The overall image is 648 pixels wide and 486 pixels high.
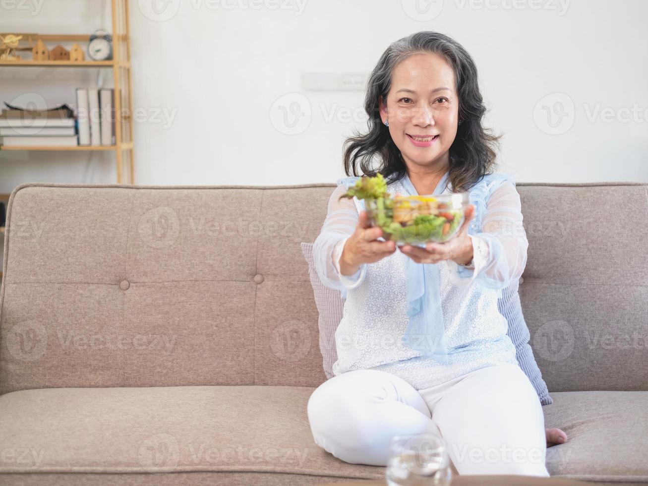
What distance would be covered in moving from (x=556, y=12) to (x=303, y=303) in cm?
258

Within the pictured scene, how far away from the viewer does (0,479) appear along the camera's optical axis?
4.22ft

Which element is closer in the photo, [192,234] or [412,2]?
[192,234]

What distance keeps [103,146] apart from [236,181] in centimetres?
71

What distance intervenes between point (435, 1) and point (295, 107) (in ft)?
2.99

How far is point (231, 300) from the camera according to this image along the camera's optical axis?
1.71m

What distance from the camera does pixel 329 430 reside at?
124cm

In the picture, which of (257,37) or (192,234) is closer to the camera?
(192,234)

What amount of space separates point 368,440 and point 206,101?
275 cm

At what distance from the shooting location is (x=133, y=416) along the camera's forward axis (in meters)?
1.42

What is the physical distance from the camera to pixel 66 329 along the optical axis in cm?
169

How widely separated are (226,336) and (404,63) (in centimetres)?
79

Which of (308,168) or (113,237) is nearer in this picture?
(113,237)

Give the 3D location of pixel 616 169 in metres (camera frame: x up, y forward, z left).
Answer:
(0.39, 3.59, -1.55)

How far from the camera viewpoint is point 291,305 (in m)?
1.70

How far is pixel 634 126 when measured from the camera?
3.58 meters

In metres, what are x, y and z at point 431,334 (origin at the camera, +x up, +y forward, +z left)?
(-0.19, 1.38, -0.22)

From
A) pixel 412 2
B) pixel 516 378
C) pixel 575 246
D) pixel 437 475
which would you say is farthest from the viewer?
pixel 412 2

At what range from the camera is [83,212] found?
1.76 meters

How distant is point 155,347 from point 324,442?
23.8 inches

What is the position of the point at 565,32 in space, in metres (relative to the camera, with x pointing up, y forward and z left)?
(1.10, 3.53, -1.26)

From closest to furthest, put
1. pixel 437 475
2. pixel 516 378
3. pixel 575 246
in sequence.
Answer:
pixel 437 475 → pixel 516 378 → pixel 575 246

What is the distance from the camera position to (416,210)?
3.48 ft
